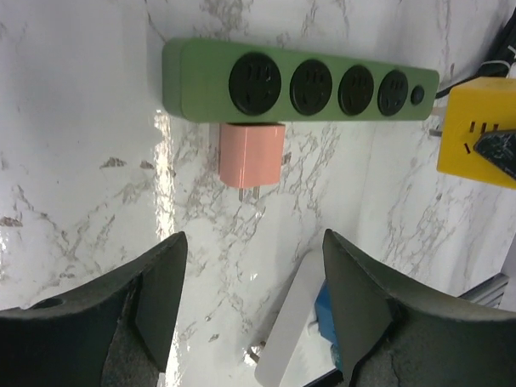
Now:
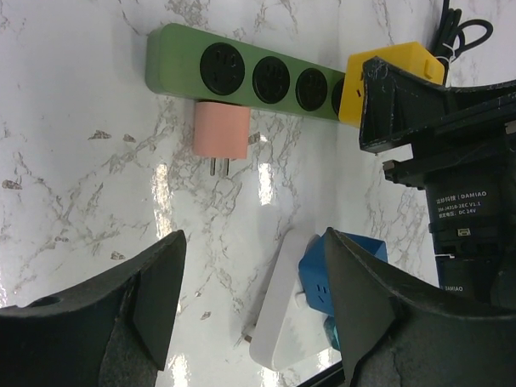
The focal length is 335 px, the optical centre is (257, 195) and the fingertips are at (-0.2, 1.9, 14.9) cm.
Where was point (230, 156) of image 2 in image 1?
[261, 183]
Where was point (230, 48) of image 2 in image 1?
[264, 57]
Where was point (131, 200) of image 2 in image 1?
[145, 231]
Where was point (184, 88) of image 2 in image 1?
[209, 113]
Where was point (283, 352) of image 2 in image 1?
[290, 379]
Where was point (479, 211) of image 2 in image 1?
out of view
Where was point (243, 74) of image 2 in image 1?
[279, 87]
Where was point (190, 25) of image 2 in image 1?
[227, 30]
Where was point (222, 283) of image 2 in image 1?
[233, 307]
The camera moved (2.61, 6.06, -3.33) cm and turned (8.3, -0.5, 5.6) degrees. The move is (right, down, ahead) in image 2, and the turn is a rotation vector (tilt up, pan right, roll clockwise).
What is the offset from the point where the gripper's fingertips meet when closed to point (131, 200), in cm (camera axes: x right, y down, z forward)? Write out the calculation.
In image 1: (145, 231)
Lens distortion: small
Corrected for the turn = (145, 231) rotated by (-8.3, 0.5, -5.6) degrees = (152, 292)
Disparity in y = 292 - 200 = 92 px
Pixels from centre = 292 - 195 = 97 px
Depth = (focal length * move down - pixels from centre * move ahead) / disparity = (335 * 6.06 - 97 * (-3.33)) / 92 = (2030.1 - (-323.01)) / 92 = 2353.11 / 92 = 25.6 cm
Right of the camera = (x - centre x) * depth / focal length = (131 - 257) * 25.6 / 335 = -9.6 cm
Down from the camera = (y - centre y) * depth / focal length = (200 - 195) * 25.6 / 335 = 0.4 cm
From the fingertips = (right, down, depth) - fingertips = (-9.6, 0.4, 25.6) - (-0.2, 1.9, 14.9) = (-9.4, -1.5, 10.7) cm
Between the fingers? no
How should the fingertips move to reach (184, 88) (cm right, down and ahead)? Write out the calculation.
In image 1: (209, 113)
Lens distortion: small
Corrected for the turn = (209, 113) rotated by (-8.3, 0.5, -5.6) degrees = (208, 168)
Disparity in y = 168 - 88 = 80 px
Pixels from centre = 168 - 195 = -27 px
Depth = (focal length * move down - pixels from centre * move ahead) / disparity = (335 * 6.06 - (-27) * (-3.33)) / 80 = (2030.1 - 89.91) / 80 = 1940.19 / 80 = 24.3 cm
Right of the camera = (x - centre x) * depth / focal length = (184 - 257) * 24.3 / 335 = -5.3 cm
Down from the camera = (y - centre y) * depth / focal length = (88 - 195) * 24.3 / 335 = -7.8 cm
From the fingertips = (right, down, depth) - fingertips = (-5.3, -7.8, 24.3) - (-0.2, 1.9, 14.9) = (-5.1, -9.7, 9.4) cm
Between the fingers? no
